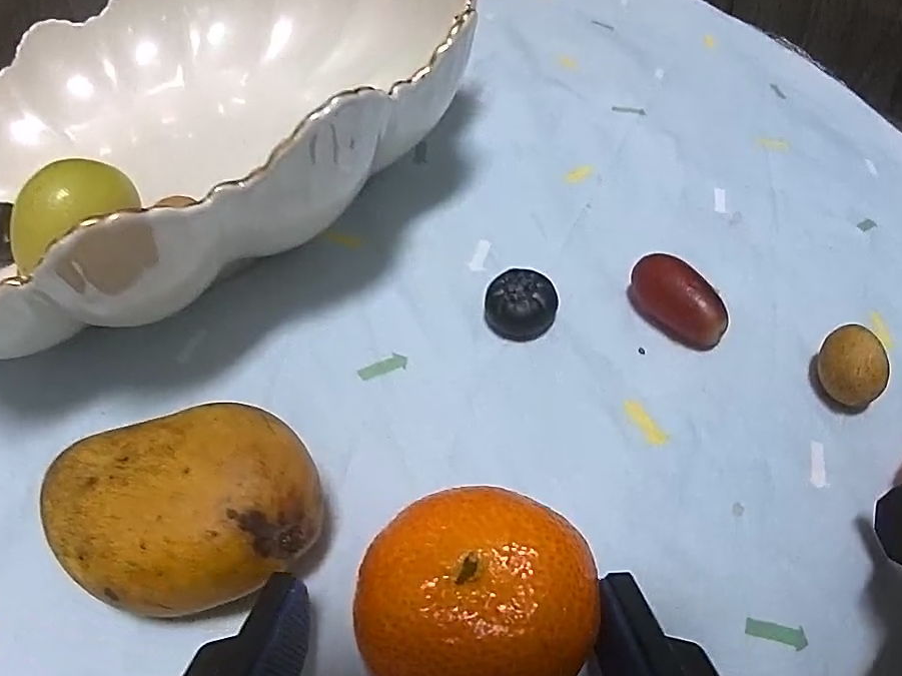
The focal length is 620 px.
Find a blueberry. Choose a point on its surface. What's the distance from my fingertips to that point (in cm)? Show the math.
Where the fingertips would meet: at (449, 589), depth ≈ 13.1 cm
Blueberry: at (520, 299), depth ≈ 16.8 cm
Forward = object depth − fingertip depth = 16.8 − 13.1 = 3.7 cm
Right of the fingertips ≈ 2.0 cm
Down from the fingertips ≈ -7.0 cm
Total distance = √(forward² + right² + down²) = √(3.7² + 2.0² + (-7.0)²) = 8.2 cm
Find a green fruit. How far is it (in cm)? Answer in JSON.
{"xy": [69, 191], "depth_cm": 15.5}
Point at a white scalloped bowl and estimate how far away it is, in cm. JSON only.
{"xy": [247, 92], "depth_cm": 26.6}
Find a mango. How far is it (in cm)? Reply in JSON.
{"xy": [164, 517], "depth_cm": 11.3}
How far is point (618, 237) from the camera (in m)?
0.19
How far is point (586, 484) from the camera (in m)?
0.15
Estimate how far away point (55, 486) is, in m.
0.12
